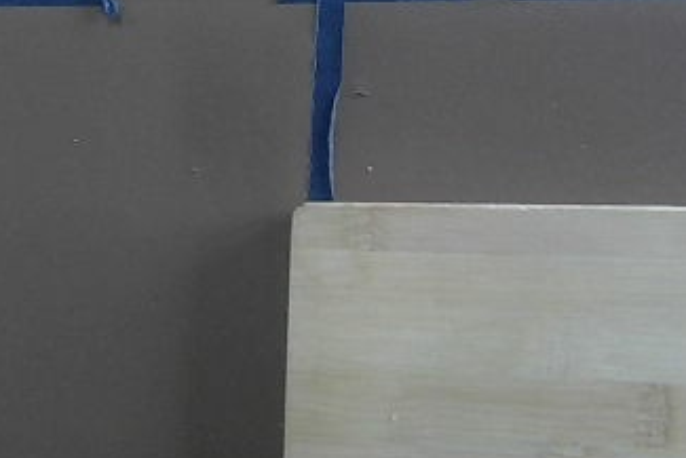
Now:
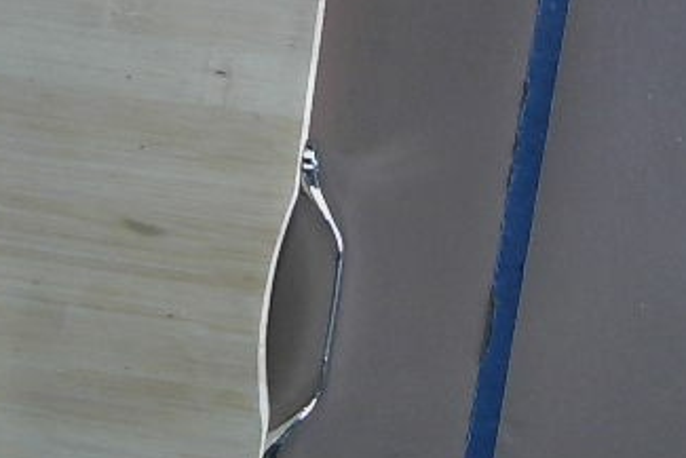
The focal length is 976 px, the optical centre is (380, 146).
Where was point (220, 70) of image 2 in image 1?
out of view
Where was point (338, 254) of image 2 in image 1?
out of view
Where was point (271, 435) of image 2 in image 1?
out of view
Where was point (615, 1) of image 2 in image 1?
out of view
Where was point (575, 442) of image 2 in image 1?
out of view
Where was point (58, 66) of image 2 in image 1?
out of view
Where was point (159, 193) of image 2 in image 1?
out of view
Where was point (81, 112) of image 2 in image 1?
out of view
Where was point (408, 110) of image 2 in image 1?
out of view
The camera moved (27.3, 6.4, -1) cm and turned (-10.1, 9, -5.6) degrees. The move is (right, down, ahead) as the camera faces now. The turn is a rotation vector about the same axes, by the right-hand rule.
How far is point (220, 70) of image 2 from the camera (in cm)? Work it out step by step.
In image 1: out of view, so can't triangulate
Estimated depth ≈ 32.7 cm
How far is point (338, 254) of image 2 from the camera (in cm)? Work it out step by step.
In image 1: out of view, so can't triangulate
Estimated depth ≈ 34.3 cm
